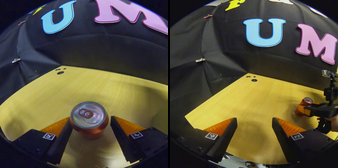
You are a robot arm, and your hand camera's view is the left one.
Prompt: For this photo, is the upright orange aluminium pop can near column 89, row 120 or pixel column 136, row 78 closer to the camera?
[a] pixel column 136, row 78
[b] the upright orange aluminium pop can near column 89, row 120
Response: [b]

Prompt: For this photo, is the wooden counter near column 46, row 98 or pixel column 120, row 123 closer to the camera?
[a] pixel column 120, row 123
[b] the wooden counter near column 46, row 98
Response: [a]

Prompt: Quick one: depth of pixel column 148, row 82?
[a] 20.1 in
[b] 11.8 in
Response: [b]

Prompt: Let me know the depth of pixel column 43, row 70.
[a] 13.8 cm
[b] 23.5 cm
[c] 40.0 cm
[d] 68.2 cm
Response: [d]

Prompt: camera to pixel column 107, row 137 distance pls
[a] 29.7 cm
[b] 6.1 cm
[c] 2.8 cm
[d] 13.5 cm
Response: [d]

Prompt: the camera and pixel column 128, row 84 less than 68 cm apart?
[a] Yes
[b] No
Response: [a]

